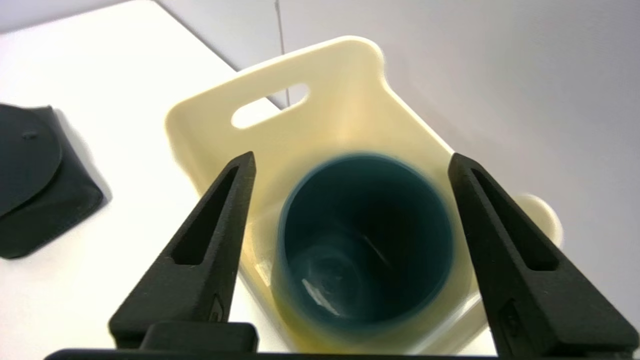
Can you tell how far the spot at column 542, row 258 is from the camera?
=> 80 millimeters.
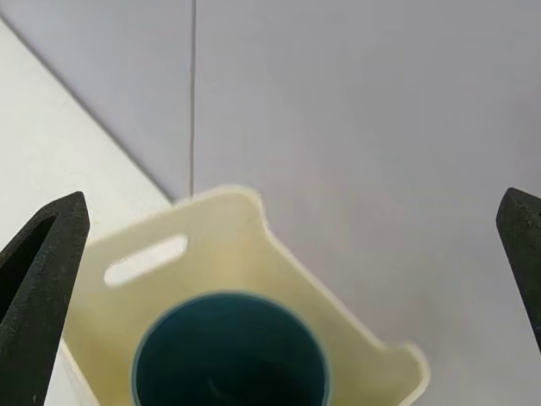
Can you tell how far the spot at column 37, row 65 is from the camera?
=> 538 millimeters.
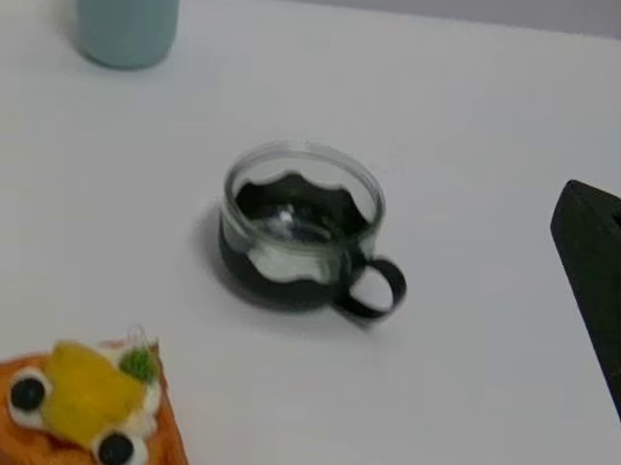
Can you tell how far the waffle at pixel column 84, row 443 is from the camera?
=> 268 millimeters.
